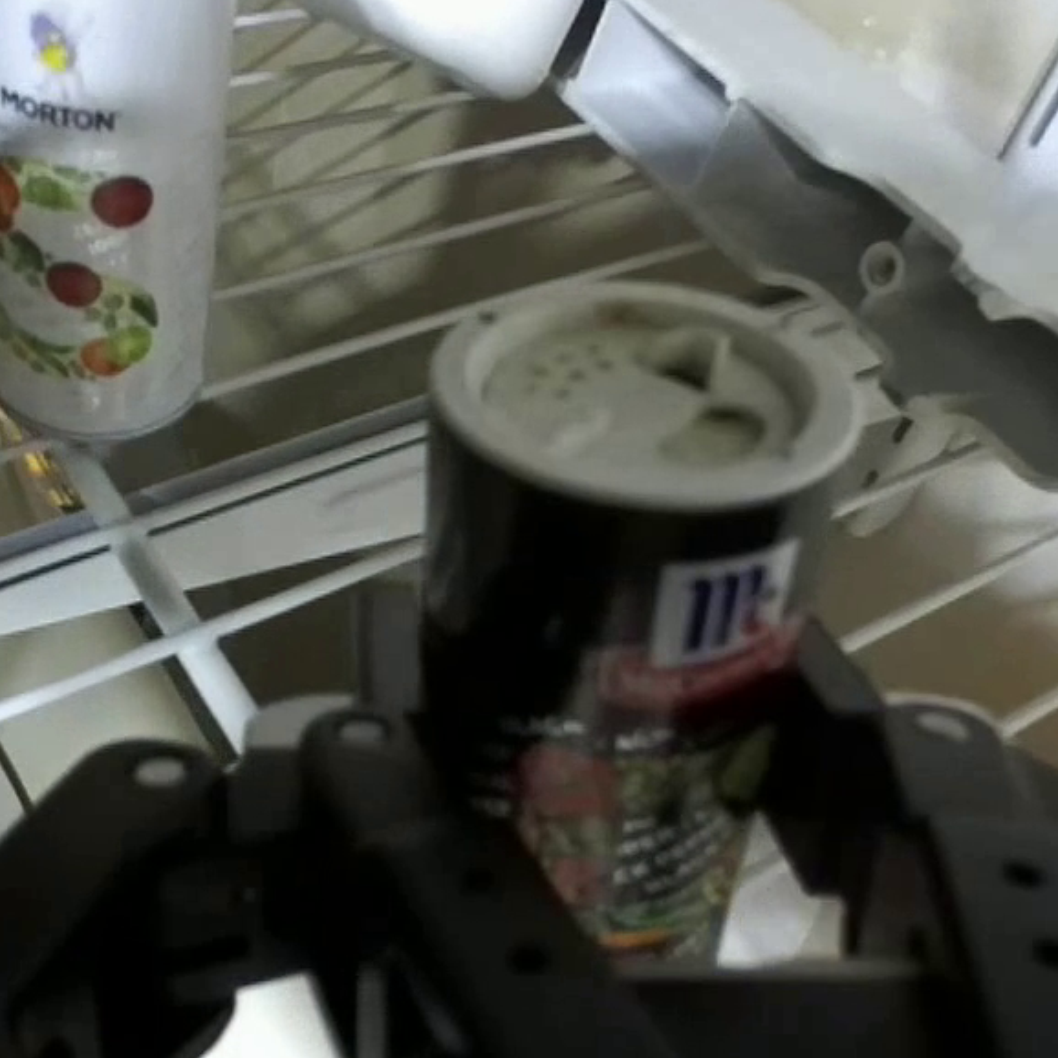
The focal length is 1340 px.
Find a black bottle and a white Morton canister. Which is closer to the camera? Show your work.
Black bottle: pixel (559, 603), depth: about 12.2 cm
White Morton canister: pixel (99, 147), depth: about 19.9 cm
Compare the depths: 12.2 < 19.9
Closer to the camera: black bottle
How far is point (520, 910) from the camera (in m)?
0.093
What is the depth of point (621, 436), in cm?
12.4
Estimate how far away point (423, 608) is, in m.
0.137
